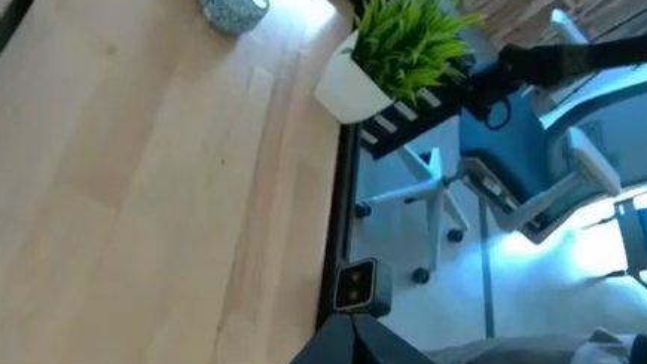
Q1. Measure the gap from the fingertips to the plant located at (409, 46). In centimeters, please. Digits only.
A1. 40.3

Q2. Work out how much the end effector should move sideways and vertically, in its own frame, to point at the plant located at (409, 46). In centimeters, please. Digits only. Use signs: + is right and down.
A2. (8.7, -8.2)

